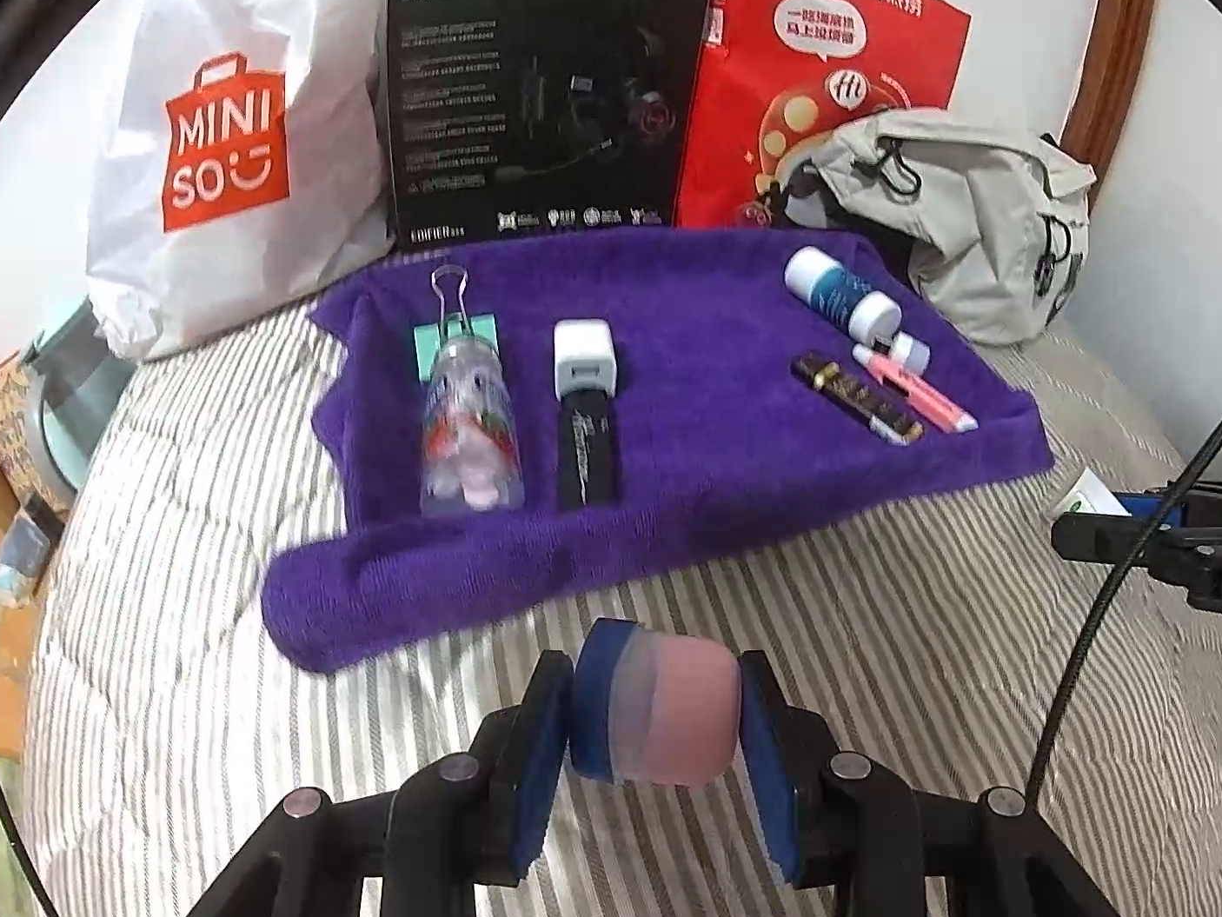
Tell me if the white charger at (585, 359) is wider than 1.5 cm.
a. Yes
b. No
a.
